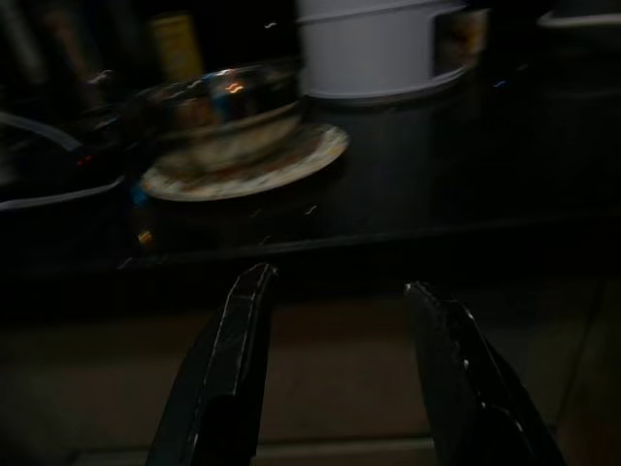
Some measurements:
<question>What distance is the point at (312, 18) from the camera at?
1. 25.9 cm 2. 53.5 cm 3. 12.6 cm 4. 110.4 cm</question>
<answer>2. 53.5 cm</answer>
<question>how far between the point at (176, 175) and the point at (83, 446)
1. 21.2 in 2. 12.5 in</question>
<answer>2. 12.5 in</answer>
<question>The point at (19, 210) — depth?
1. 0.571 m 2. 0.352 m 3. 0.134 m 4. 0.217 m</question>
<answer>2. 0.352 m</answer>
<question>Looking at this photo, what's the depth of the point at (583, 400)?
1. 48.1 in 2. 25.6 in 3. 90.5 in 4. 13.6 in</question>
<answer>4. 13.6 in</answer>
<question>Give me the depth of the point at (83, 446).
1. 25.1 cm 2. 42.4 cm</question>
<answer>2. 42.4 cm</answer>
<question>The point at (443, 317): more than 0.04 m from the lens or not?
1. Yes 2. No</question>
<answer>1. Yes</answer>
